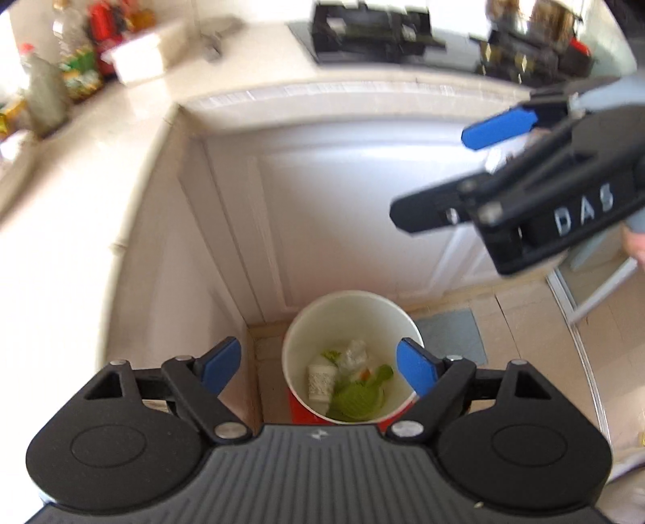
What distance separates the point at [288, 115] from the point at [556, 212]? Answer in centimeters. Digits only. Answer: 34.8
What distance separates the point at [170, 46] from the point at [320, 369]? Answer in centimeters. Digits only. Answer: 76.3
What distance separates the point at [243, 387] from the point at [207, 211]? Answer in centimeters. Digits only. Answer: 46.3
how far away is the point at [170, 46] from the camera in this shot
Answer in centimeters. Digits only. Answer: 38.0
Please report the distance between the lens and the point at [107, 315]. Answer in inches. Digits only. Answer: 5.6
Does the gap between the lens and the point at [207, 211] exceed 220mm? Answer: yes
